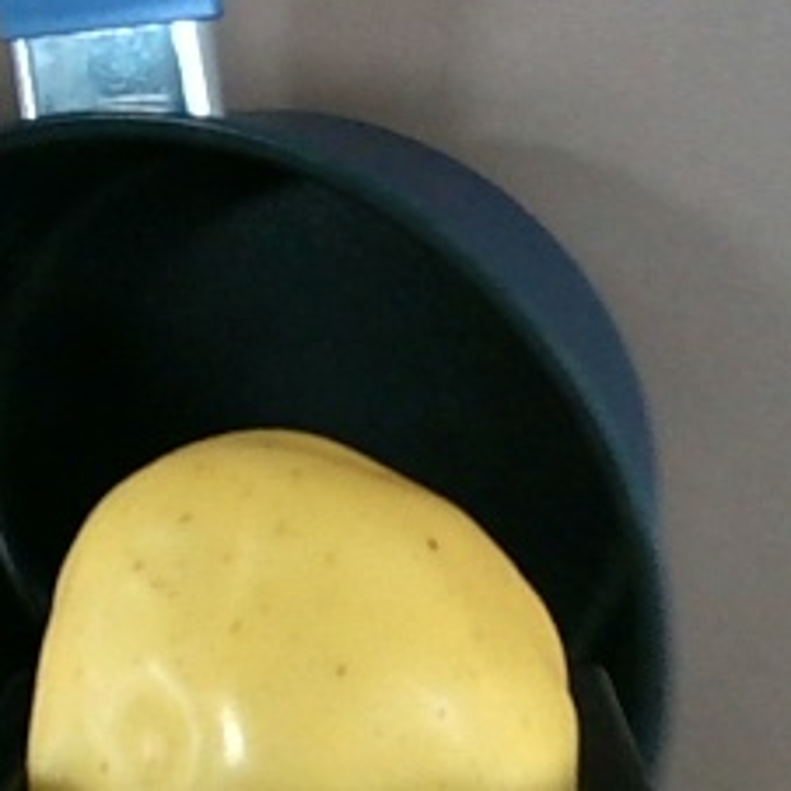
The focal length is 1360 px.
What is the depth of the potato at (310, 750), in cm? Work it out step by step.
True size ≈ 5.3 cm
Endpoints: (29, 750), (575, 750)
Size in pixels = 575 − 29 = 546 px
Depth = focal length × true size ÷ size in pixels = 1360 × 5.3 ÷ 546 = 13.2 cm
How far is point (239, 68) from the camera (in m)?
0.292
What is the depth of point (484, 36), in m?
0.279
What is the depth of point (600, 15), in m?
0.274
